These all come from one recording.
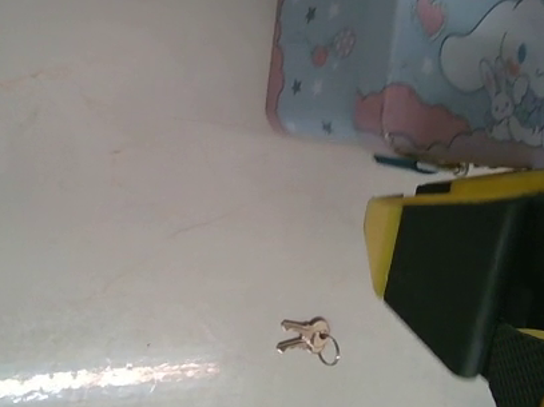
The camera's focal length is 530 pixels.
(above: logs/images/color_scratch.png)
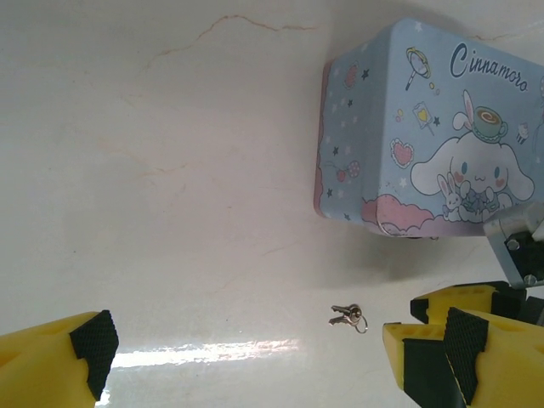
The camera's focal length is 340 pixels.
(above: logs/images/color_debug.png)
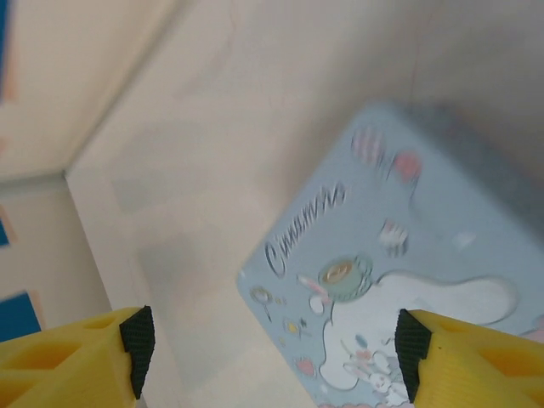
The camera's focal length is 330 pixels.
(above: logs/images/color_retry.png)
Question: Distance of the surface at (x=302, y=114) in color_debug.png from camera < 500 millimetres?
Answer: yep

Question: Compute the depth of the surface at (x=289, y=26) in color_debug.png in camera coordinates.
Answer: about 244 millimetres

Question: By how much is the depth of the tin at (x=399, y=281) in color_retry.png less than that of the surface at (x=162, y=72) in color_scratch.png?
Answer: 52 millimetres

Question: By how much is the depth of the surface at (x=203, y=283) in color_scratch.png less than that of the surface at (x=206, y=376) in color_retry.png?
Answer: 268 millimetres

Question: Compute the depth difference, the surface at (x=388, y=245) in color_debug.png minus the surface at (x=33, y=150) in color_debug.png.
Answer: about 111 millimetres

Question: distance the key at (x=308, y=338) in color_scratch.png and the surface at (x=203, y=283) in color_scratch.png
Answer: about 73 millimetres

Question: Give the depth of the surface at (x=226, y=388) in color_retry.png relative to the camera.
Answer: about 472 millimetres

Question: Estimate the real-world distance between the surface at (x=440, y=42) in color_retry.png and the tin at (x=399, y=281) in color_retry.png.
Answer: about 136 millimetres

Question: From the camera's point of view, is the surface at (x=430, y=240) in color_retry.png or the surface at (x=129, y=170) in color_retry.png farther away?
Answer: the surface at (x=129, y=170) in color_retry.png

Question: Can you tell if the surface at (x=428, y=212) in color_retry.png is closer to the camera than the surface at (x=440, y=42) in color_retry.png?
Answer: yep

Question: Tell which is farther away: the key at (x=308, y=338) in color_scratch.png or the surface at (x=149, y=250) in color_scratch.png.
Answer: the key at (x=308, y=338) in color_scratch.png

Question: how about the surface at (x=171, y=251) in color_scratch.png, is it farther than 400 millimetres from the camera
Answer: nope

